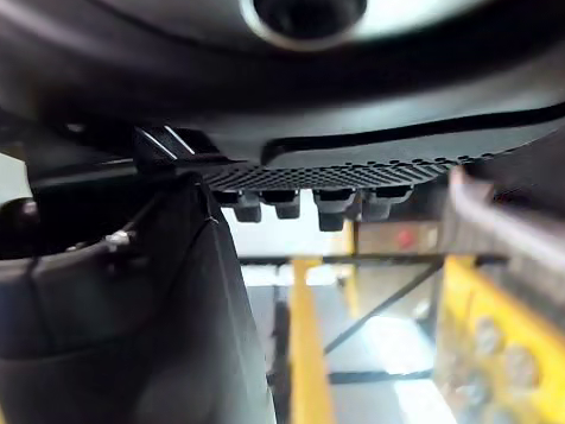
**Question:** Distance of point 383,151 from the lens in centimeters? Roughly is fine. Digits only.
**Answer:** 7

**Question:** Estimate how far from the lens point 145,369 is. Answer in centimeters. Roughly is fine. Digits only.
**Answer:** 5

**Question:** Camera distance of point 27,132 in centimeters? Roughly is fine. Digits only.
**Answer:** 6

